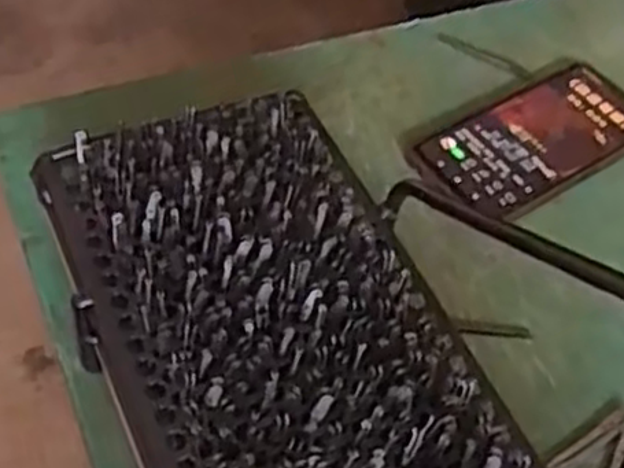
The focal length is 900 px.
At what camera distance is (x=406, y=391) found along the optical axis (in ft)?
1.173

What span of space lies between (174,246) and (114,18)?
1.142 meters

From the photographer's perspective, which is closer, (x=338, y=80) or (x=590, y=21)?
(x=338, y=80)

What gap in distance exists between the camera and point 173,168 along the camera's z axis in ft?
1.385

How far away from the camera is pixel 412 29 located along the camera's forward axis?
0.632m

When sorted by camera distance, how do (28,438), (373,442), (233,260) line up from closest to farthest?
(373,442), (233,260), (28,438)

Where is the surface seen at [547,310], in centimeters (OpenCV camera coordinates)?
(12.9, 4.2, 49.7)

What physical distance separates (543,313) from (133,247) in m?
0.230

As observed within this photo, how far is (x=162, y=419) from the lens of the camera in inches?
14.04

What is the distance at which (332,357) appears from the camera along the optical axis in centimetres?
36.4

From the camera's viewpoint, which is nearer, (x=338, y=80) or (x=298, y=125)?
(x=298, y=125)

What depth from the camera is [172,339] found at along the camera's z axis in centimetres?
37.3

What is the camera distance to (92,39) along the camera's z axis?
1.443 metres

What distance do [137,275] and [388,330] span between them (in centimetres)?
11.2

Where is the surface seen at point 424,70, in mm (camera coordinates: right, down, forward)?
(75, -109, 602)

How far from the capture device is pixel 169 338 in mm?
374

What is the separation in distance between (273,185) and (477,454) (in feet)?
0.502

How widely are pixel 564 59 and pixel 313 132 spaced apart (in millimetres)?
256

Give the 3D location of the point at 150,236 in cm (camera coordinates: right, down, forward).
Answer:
(-7.3, 0.1, 40.5)

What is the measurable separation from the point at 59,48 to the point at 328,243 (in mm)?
1142

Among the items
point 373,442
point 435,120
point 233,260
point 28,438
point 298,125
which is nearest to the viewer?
point 373,442

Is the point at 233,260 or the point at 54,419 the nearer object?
the point at 233,260

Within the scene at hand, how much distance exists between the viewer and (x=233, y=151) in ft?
1.413
